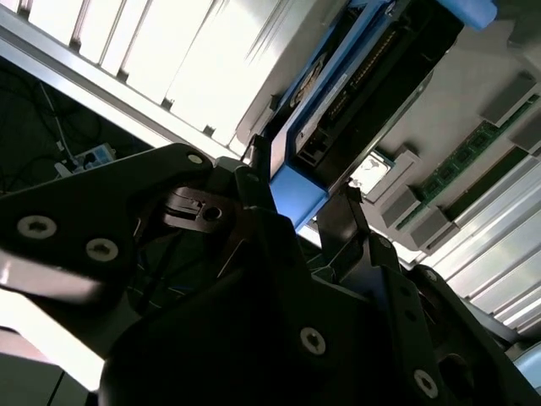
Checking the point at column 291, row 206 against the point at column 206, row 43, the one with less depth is the point at column 291, row 206.
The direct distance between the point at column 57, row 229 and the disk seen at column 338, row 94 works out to nine centimetres.
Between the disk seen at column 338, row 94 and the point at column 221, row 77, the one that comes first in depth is the disk seen at column 338, row 94.
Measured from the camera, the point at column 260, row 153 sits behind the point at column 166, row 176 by five centimetres.
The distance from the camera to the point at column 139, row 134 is twenty-nine centimetres.
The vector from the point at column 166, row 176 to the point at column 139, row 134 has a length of twenty-two centimetres.
